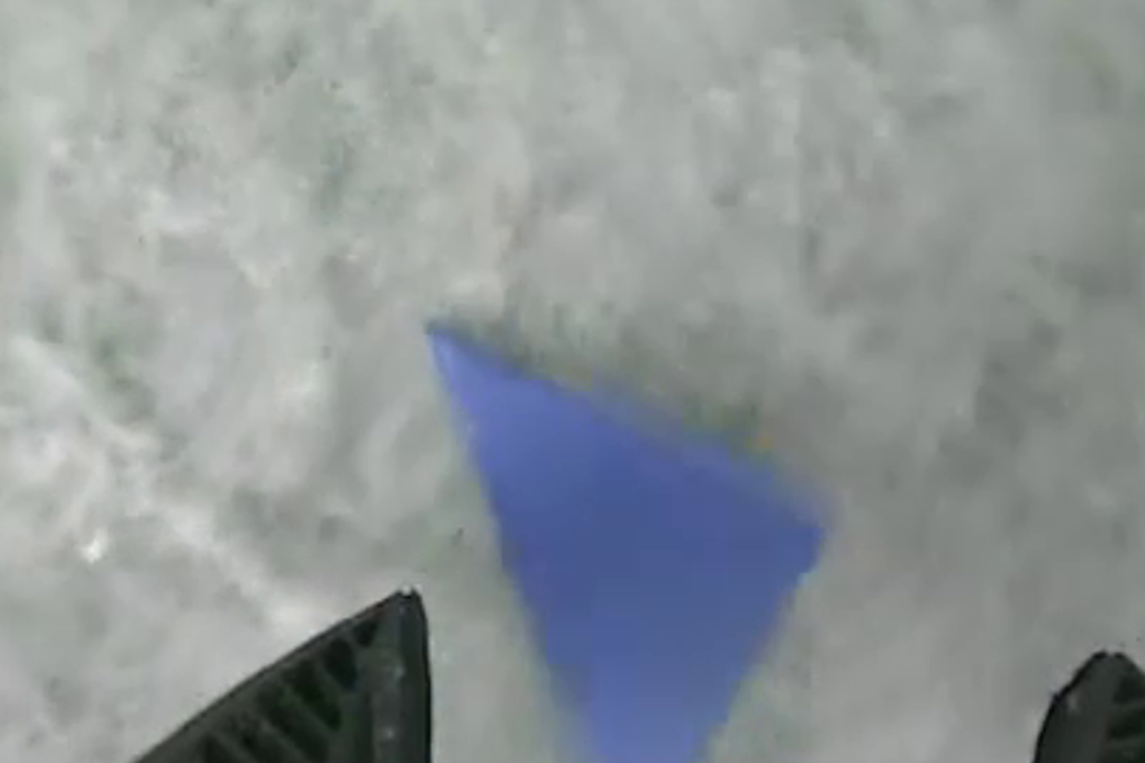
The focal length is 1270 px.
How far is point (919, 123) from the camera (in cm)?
13.7
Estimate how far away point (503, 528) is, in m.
0.14
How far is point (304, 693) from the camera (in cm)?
11.5
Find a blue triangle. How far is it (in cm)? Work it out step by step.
Location: (656, 548)
Edges: (523, 598), (806, 505)
Span in pixels = √((806 − 523)² + (598 − 505)²) = 298 px
Real span ≈ 3.3 cm
Depth = focal length × real span / span in pixels = 1270 × 3.3 / 298 = 14.1 cm
